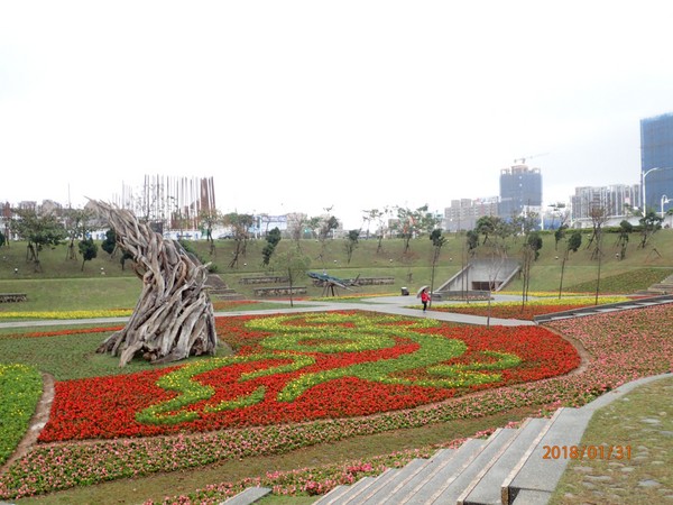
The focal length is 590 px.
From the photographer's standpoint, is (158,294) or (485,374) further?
(158,294)

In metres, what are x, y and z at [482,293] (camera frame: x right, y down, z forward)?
(9.46, 2.65, 38.41)

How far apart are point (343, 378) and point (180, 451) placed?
18.1ft

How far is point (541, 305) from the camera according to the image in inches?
1206

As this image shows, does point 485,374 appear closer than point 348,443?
No

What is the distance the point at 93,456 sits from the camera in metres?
9.81

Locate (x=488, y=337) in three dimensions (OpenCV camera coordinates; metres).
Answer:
(5.31, 2.96, 20.77)

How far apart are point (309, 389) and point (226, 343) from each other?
279 inches

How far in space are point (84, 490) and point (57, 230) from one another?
47.1m

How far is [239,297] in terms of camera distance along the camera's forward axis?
42.8 m

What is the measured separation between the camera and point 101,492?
8523 mm

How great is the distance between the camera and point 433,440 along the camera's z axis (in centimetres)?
1030

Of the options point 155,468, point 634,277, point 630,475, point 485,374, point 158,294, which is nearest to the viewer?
point 630,475

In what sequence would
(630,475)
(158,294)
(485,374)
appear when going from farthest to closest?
(158,294)
(485,374)
(630,475)

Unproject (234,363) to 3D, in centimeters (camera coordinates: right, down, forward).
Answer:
(-290, 315, 1695)

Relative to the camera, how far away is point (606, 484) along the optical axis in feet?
19.1

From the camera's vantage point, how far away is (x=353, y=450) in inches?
392

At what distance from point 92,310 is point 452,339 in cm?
2262

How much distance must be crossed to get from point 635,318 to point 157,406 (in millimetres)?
17831

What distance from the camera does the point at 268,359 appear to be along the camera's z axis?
17438 mm

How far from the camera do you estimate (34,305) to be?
38.1 meters

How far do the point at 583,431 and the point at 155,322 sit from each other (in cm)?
1314

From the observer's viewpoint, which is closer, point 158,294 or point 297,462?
point 297,462
